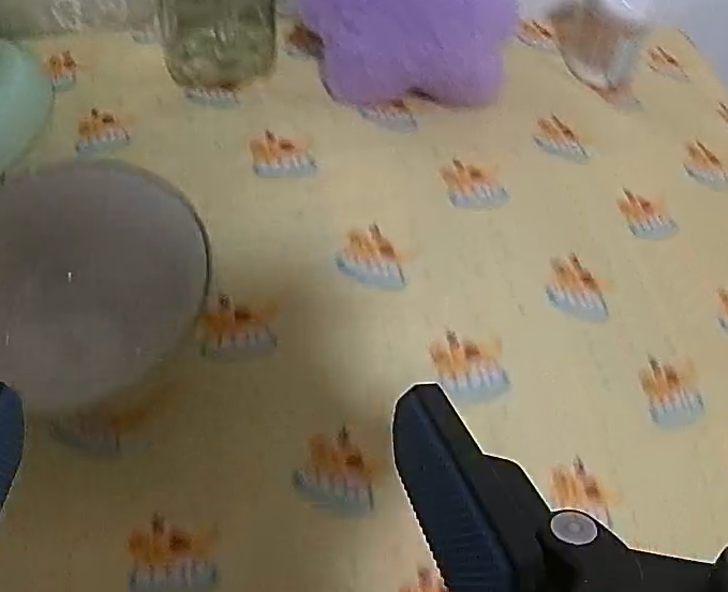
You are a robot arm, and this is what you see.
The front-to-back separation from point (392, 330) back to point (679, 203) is 3 in.
